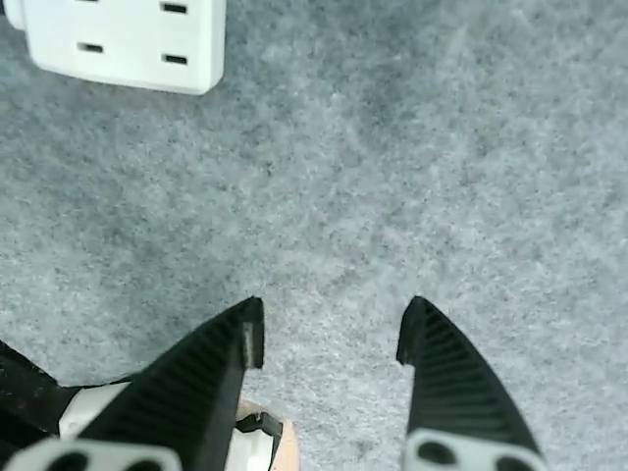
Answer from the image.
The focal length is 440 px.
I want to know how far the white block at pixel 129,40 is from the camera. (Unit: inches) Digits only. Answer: 4.6
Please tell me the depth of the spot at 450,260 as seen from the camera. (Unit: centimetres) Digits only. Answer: 17.0
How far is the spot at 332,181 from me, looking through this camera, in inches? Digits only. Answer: 6.1
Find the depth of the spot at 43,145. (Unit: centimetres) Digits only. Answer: 15.5
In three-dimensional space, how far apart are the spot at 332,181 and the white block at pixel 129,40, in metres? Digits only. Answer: 0.075
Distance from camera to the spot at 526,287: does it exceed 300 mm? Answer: no
